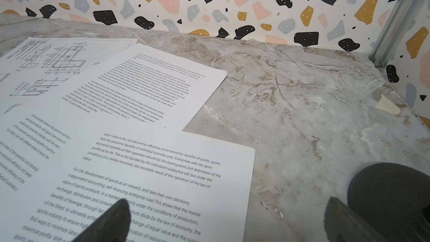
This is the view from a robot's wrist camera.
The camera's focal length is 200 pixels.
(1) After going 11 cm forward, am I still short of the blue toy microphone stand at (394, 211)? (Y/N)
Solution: N
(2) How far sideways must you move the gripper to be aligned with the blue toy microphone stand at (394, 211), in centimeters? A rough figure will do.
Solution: Estimate: 15 cm right.
